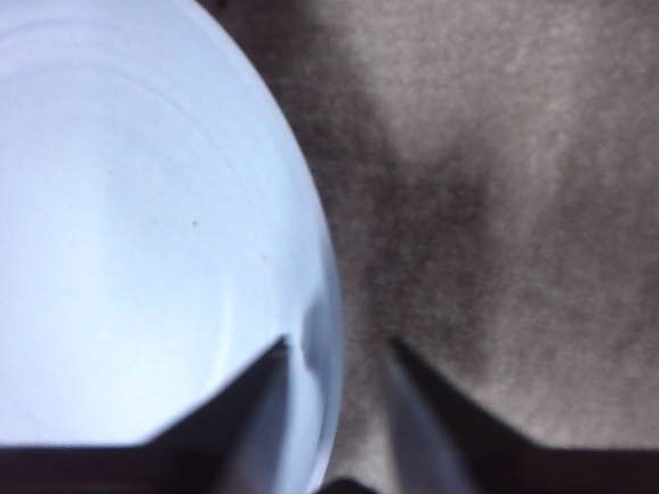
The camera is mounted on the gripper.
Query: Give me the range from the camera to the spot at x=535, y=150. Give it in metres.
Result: Measured from the camera, the spot at x=535, y=150 is 0.119m away.
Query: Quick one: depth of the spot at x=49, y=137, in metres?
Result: In camera coordinates, the spot at x=49, y=137 has a depth of 0.161m.
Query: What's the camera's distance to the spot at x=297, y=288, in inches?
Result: The camera sees the spot at x=297, y=288 at a depth of 5.5in.
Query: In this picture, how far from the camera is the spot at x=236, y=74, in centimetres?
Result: Along the camera's viewing axis, the spot at x=236, y=74 is 13.9cm out.
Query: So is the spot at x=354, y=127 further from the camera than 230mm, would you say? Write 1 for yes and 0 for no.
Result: 0
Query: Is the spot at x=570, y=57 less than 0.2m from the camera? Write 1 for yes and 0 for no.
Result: 1
